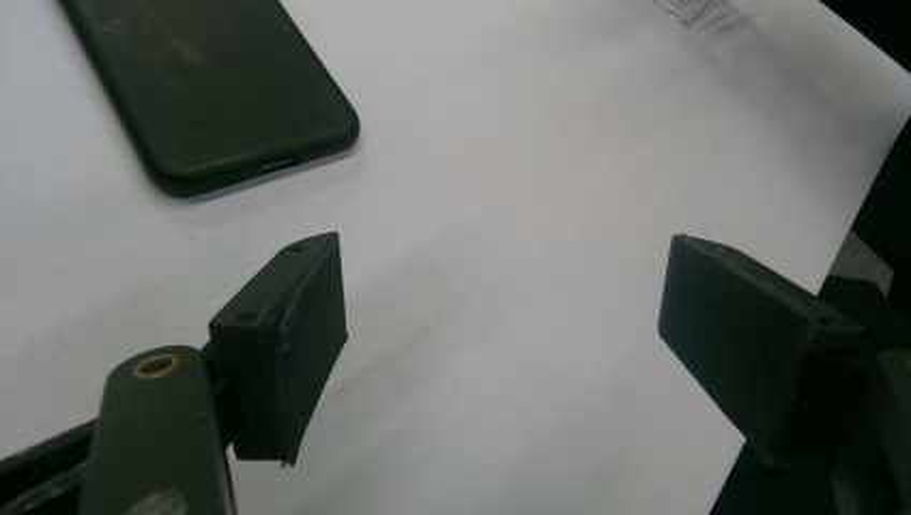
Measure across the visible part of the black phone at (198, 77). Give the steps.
Physical size ~ 7.9 cm
Edge pixels: (121, 116), (298, 28)
Size in the image = sqrt((298 - 121)**2 + (116 - 28)**2) = 198 px
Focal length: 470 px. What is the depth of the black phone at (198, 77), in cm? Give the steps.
Depth = focal length * physical size / size in the image = 470 * 7.9 / 198 = 18.8 cm
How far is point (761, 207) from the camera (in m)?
0.265
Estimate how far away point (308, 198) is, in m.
0.173
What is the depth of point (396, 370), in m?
0.155
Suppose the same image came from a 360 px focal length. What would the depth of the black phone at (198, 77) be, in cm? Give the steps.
Depth = focal length * physical size / size in the image = 360 * 7.9 / 198 = 14.4 cm
